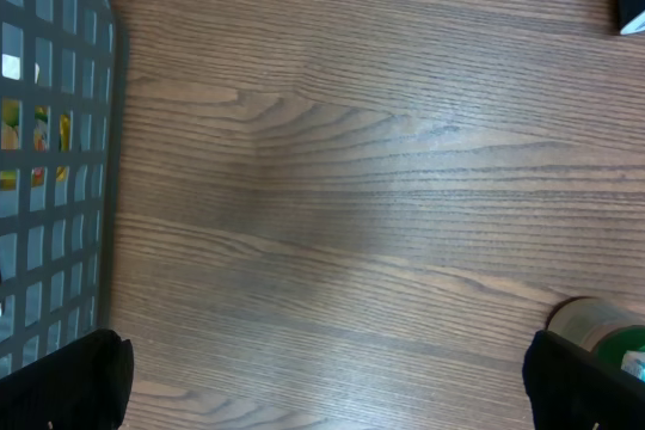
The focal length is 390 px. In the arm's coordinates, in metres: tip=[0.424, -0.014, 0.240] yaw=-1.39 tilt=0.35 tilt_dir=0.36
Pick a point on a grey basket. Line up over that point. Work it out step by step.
Grey basket: pixel (23, 190)
Going straight down, the gripper lands at: (329, 222)
Offset right in the image ≈ -0.170 m
Offset up in the image ≈ 0.032 m
Image right, in the arm's axes = (cos(yaw), sin(yaw)) = (cos(-1.39), sin(-1.39)) = (0.180, -0.984)
Image up, in the arm's axes = (-sin(yaw), cos(yaw)) = (0.984, 0.180)
Move = offset right × image right + offset up × image up = -0.170 × (0.180, -0.984) + 0.032 × (0.984, 0.180) = (0.001, 0.173) m
Goal = tip + move = (0.424, -0.014) + (0.001, 0.173) = (0.425, 0.159) m
Length of the move = √(0.001² + 0.173²) = 0.173 m
Already lined up (within 0.02 m)? 0.173 ≥ 0.02, so no
